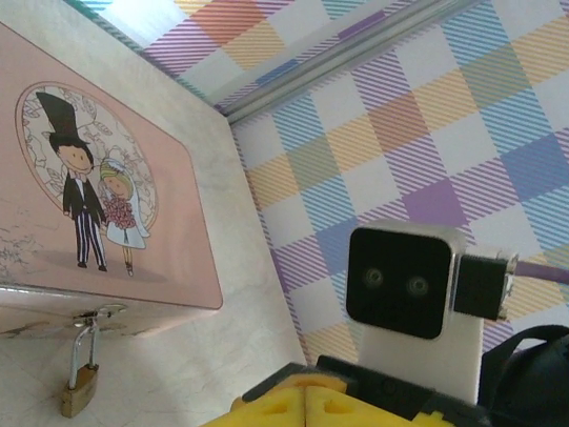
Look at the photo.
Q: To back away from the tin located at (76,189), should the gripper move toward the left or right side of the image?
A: Right.
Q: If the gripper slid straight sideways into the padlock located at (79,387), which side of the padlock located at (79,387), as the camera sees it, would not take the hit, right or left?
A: Left.
